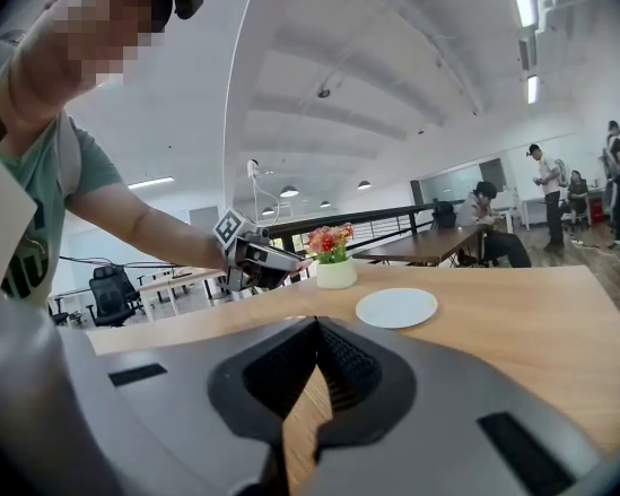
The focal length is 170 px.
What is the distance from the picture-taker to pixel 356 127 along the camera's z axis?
423.7cm

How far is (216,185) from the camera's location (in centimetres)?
487.9

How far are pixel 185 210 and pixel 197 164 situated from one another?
146.5cm

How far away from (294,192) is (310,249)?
4.71 m

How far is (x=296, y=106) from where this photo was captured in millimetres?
3139

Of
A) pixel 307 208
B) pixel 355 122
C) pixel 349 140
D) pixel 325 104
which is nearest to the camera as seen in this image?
pixel 325 104

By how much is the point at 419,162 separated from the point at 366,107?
3.21 m

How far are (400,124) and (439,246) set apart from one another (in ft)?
18.73

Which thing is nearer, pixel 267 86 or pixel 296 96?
pixel 267 86

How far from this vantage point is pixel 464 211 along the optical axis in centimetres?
134.4

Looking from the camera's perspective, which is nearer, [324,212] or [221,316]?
[221,316]

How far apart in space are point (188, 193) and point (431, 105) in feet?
24.55

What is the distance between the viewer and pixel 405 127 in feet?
14.41

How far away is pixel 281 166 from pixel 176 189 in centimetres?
351.8

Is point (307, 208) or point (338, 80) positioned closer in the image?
point (338, 80)

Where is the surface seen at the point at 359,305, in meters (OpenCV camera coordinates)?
(0.103, 0.122, 0.344)

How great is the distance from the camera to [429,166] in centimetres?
497.0

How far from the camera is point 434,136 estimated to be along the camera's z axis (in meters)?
4.39

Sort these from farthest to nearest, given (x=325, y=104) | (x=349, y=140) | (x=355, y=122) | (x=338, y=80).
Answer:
1. (x=349, y=140)
2. (x=355, y=122)
3. (x=325, y=104)
4. (x=338, y=80)

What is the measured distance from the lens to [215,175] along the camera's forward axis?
15.784 feet

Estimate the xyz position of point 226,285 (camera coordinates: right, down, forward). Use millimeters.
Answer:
(-178, 81, 344)

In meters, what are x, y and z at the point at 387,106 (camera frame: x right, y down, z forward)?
(2.024, -3.695, 3.387)

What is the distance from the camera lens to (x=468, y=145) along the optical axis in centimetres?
360.2
